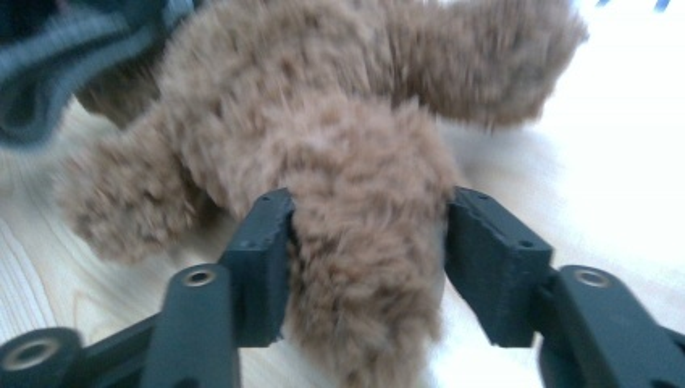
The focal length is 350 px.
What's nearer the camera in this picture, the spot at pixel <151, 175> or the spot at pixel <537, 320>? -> The spot at pixel <537, 320> is the nearer one.
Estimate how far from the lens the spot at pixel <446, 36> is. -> 6.7 inches from the camera.
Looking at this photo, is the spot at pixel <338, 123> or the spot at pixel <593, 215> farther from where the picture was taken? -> That would be the spot at pixel <593, 215>.
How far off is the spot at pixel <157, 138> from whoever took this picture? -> Around 6.5 inches.
